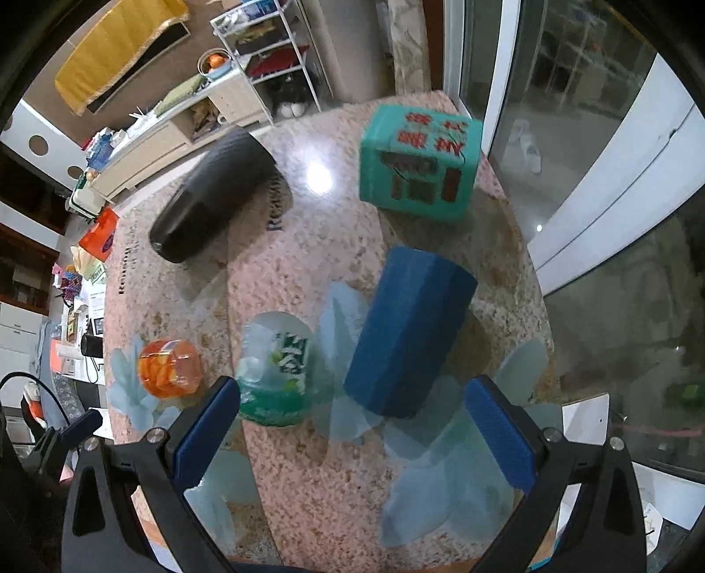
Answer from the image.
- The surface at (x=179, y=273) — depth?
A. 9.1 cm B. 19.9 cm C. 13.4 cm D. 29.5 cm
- D
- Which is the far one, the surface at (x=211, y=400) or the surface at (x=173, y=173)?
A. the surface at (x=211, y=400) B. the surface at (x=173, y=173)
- B
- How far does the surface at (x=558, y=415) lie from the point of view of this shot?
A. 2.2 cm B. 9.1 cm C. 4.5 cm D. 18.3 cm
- D
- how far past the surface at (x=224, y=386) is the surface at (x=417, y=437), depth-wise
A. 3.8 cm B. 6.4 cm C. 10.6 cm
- C
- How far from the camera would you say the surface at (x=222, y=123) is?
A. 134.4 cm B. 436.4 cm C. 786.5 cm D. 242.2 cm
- A
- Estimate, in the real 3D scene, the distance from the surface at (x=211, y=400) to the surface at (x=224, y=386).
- 1.1 cm.
